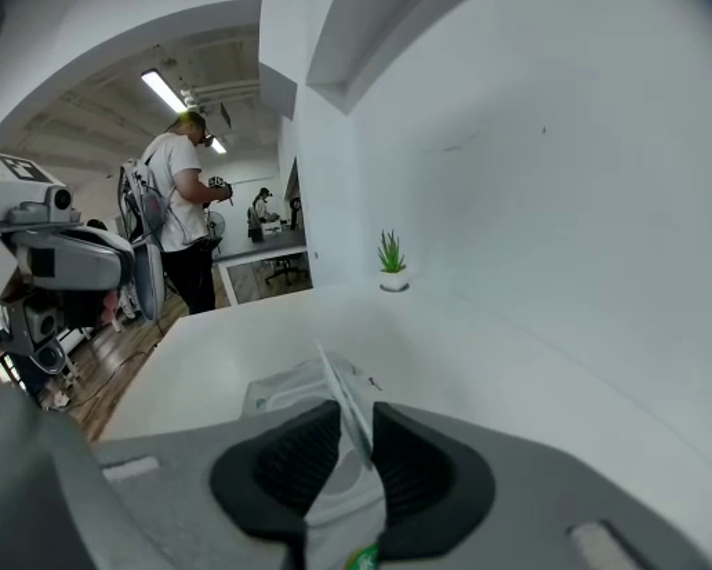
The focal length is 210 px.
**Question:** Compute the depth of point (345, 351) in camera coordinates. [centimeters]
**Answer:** 27.8 cm

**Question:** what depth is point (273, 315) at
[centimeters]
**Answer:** 39.5 cm

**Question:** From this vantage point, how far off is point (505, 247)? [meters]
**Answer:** 0.285 m

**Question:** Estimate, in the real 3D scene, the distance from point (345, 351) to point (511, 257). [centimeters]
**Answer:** 29.0 cm

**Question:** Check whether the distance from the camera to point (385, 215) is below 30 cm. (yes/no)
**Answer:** no

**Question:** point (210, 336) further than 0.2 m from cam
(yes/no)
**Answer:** yes

